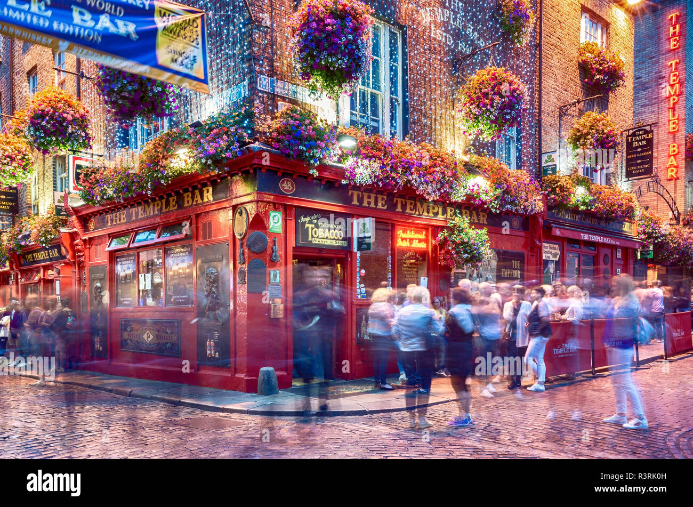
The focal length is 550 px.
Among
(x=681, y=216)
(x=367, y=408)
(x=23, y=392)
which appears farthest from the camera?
(x=681, y=216)

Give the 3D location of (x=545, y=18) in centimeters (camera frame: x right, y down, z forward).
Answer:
(640, -754, 1775)

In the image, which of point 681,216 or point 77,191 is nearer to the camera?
point 77,191

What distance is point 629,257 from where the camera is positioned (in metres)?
21.2

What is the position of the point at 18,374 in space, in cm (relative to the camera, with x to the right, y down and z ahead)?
(-871, 322, 1469)

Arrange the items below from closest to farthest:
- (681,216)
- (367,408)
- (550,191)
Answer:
(367,408)
(550,191)
(681,216)

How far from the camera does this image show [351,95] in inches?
495

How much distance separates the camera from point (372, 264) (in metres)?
12.4

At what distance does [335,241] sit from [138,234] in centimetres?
512

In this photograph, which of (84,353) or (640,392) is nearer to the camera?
(640,392)

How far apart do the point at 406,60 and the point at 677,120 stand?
1637 cm

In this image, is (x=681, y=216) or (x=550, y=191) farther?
(x=681, y=216)

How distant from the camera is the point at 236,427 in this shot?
7645 mm

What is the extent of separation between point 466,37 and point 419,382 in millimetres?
10813

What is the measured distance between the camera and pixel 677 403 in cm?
902

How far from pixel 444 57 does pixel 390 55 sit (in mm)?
1869

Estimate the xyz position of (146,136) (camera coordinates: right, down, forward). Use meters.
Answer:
(-5.08, -2.98, 14.05)

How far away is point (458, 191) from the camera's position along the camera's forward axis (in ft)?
43.2

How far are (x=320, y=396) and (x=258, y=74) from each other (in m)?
6.17

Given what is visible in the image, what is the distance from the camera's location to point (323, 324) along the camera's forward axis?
8.45 meters

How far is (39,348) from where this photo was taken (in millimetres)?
12977

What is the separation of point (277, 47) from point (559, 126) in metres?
11.0

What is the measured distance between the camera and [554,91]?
59.2 ft
